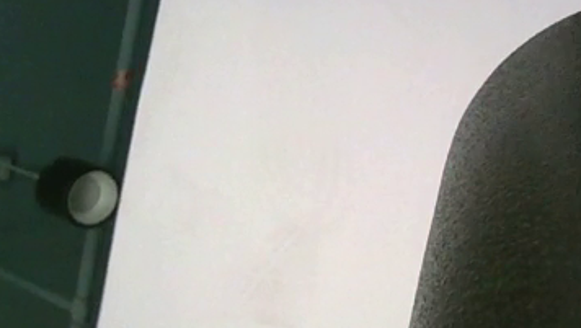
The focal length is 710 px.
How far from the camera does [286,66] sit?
67.8cm

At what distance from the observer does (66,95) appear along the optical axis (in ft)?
10.080

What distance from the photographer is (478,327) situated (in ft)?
0.221

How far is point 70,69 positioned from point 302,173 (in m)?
2.605

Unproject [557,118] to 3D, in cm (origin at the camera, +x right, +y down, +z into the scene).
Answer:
(3.3, -0.6, 8.3)

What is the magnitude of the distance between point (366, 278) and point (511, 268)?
538 millimetres

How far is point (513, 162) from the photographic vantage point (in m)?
0.082

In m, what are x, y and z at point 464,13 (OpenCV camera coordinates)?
(0.141, -0.121, 0.554)

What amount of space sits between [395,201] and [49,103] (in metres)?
2.694

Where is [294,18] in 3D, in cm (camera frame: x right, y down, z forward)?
(0.7, -13.8, 67.7)

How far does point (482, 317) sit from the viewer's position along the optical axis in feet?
0.223

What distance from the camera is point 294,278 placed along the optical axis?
65.2 cm

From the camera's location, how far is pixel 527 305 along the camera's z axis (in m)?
0.064

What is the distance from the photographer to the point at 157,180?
0.791 m

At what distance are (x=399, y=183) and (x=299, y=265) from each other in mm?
129

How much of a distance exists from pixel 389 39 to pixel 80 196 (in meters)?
1.739

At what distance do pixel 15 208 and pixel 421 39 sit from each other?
275.5cm

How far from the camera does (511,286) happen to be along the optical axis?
0.067 m
